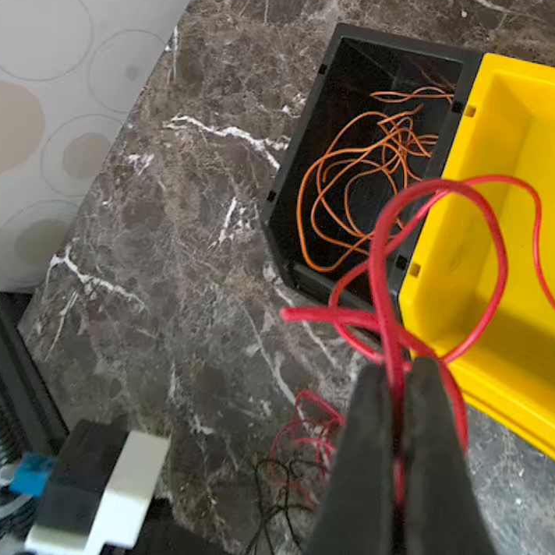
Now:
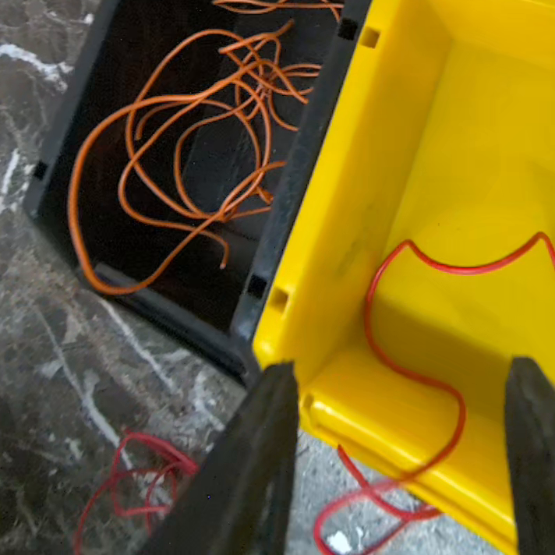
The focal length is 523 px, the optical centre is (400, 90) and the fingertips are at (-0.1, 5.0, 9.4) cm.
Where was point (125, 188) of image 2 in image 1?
[315, 213]
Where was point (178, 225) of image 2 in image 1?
[345, 242]
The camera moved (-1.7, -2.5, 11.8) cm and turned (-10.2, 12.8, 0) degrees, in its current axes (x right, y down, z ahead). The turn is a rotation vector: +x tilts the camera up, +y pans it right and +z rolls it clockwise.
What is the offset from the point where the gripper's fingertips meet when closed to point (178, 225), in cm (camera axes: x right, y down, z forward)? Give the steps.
Match in image 1: (345, 242)
Lens distortion: small, but non-square pixels can throw off triangulation
Depth by eye ≈ 26.3 cm
Right of the camera ≈ -11.2 cm
Down from the camera ≈ 6.4 cm
From the fingertips = (right, down, depth) − fingertips = (-11.2, 6.4, 26.3) − (-0.1, 5.0, 9.4) = (-11.1, 1.4, 16.9) cm
Between the fingers? no
